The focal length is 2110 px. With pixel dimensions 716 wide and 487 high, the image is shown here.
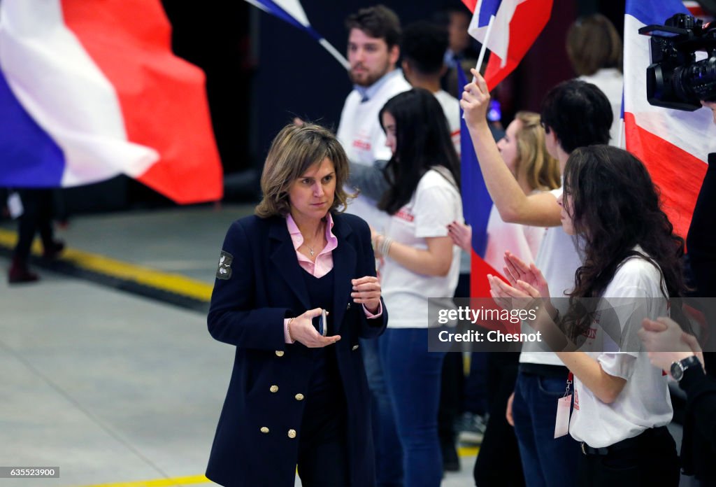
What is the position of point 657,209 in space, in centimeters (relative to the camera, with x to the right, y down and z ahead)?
(90, -10, 634)

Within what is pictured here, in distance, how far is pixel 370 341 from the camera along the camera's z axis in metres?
9.87

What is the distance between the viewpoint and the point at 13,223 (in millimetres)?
28203

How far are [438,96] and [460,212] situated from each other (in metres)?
2.95

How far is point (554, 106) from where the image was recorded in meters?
7.68

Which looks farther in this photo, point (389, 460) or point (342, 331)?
point (389, 460)

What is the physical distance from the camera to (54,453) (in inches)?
445

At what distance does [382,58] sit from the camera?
11.5m

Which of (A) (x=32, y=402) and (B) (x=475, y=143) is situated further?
(A) (x=32, y=402)

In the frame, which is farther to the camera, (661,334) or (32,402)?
(32,402)

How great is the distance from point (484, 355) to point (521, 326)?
4.24 metres

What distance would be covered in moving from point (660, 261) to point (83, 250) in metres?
18.7

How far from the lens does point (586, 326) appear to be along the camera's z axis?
254 inches

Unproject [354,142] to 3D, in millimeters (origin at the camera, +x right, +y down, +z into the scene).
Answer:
(-17, -536, 11195)

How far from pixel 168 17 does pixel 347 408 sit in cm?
2620

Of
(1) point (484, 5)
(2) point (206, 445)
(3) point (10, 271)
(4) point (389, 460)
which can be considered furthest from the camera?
(3) point (10, 271)

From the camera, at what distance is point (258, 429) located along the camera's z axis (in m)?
6.60

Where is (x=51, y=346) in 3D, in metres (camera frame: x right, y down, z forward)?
(-2.34, 0.78, 16.09)

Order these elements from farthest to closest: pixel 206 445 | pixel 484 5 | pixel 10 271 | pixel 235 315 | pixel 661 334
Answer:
1. pixel 10 271
2. pixel 206 445
3. pixel 484 5
4. pixel 235 315
5. pixel 661 334

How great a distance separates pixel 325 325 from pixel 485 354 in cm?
533

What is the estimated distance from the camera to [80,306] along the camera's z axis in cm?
1891

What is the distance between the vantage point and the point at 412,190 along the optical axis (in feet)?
29.9

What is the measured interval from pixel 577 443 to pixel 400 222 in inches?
85.3
